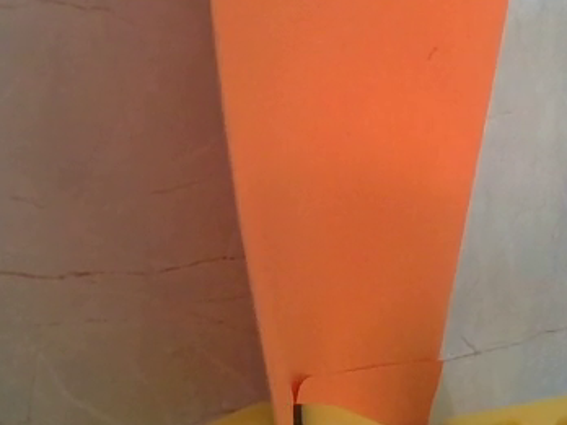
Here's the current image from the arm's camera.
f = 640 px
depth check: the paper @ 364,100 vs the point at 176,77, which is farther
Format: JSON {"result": "paper @ 364,100"}
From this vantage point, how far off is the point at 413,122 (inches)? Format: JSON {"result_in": 4.7}
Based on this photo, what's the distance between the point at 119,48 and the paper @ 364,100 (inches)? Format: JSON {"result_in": 1.7}
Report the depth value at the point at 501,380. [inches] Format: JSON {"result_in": 6.1}
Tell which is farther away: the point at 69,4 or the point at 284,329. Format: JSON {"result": "point at 284,329"}
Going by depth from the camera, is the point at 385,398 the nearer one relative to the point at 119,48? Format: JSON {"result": false}
